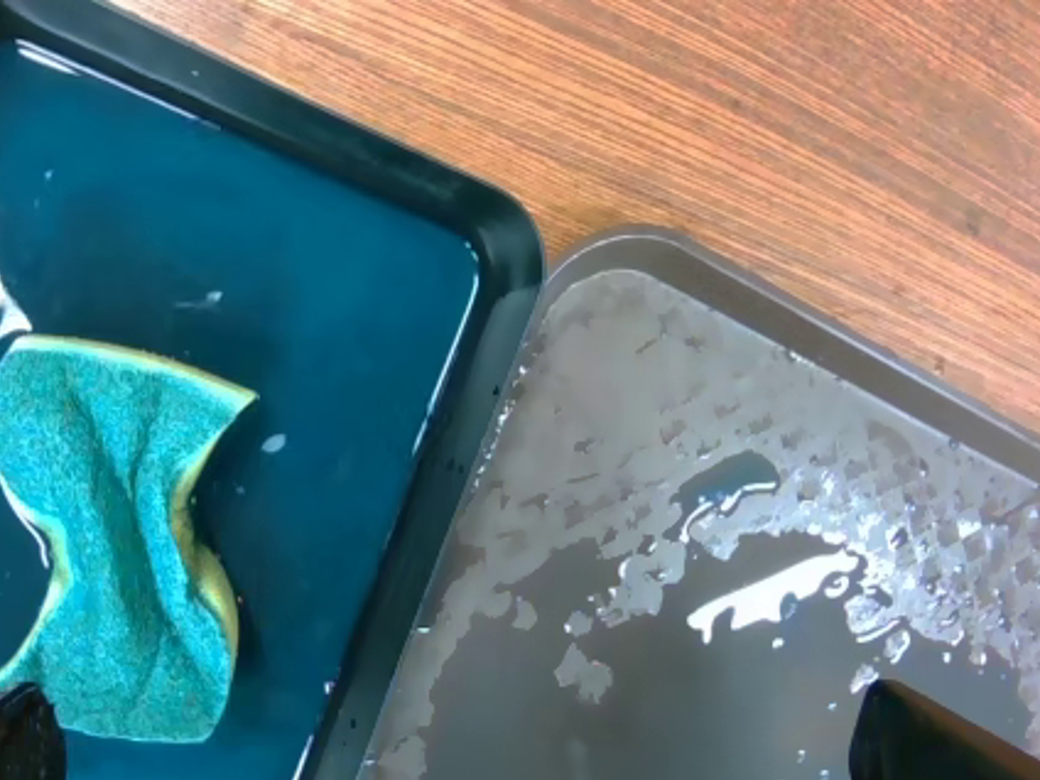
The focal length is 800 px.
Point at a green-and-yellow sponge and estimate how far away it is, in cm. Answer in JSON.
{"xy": [109, 418], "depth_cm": 22.1}
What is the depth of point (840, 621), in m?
0.340
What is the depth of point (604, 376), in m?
0.294
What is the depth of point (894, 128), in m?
0.318
